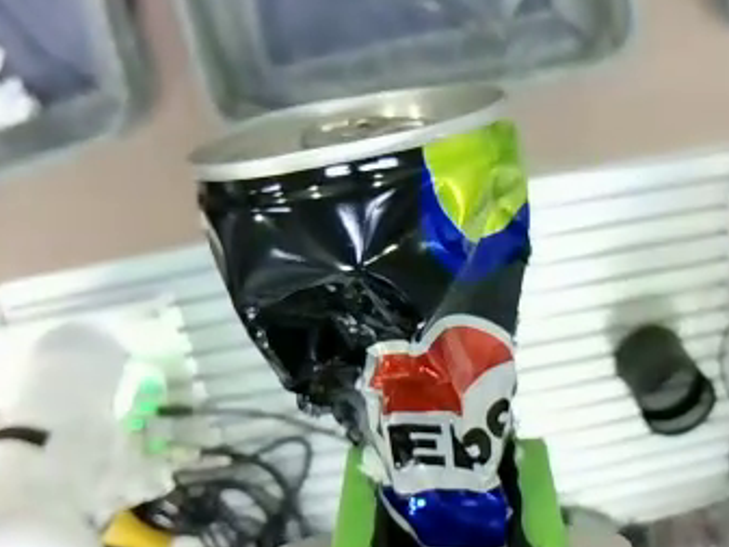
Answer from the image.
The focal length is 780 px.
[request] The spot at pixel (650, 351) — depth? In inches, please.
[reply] 31.3
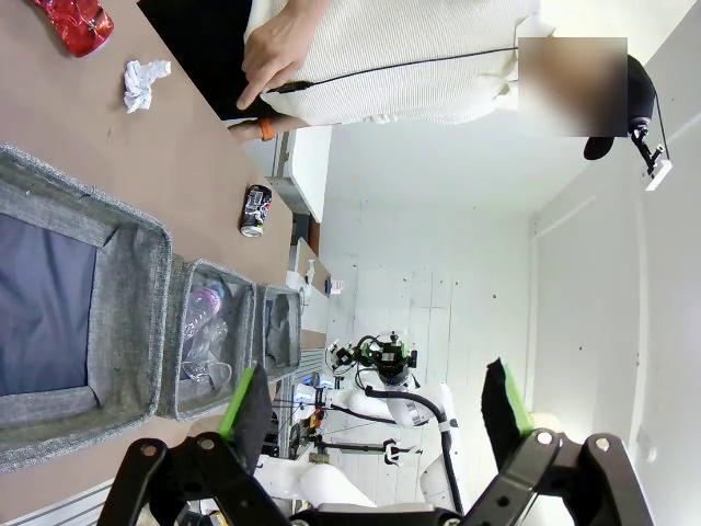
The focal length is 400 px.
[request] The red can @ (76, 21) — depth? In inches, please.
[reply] 10.0
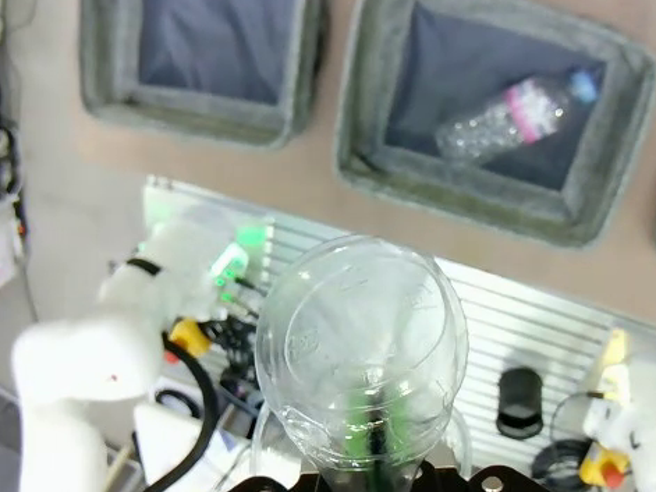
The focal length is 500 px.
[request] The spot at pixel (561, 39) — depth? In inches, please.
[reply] 17.6
